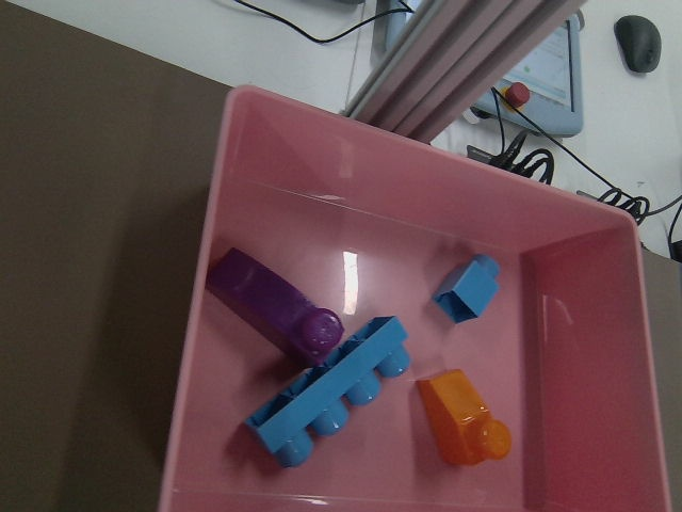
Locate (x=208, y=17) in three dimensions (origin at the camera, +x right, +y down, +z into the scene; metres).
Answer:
(-0.145, -0.262, 0.538)

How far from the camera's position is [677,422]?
0.49m

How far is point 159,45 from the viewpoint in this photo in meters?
0.51

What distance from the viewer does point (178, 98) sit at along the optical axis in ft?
1.24

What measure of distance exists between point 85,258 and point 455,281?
10.62 inches

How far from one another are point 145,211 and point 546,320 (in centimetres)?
35.0

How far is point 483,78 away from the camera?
1.017 ft

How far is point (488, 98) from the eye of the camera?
623 millimetres

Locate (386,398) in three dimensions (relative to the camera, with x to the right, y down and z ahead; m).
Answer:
(0.034, 0.106, 0.378)

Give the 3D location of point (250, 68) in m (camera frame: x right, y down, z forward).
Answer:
(-0.099, -0.207, 0.540)

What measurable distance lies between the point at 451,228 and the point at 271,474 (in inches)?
9.62

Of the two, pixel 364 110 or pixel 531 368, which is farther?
pixel 531 368

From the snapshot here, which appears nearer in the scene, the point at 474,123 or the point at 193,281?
the point at 193,281

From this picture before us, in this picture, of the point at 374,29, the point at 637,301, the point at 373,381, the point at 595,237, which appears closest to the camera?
the point at 373,381

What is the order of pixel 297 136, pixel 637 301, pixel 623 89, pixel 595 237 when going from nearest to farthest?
1. pixel 297 136
2. pixel 637 301
3. pixel 595 237
4. pixel 623 89

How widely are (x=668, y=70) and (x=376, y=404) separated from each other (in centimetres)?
86.7

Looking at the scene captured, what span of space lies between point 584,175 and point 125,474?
67.5 cm

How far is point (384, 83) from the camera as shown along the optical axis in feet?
1.08

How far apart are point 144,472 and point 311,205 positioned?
220mm

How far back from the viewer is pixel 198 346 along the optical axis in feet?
1.10

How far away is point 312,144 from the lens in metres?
0.33

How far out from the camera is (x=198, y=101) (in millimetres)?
385

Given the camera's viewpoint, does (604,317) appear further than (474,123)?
No
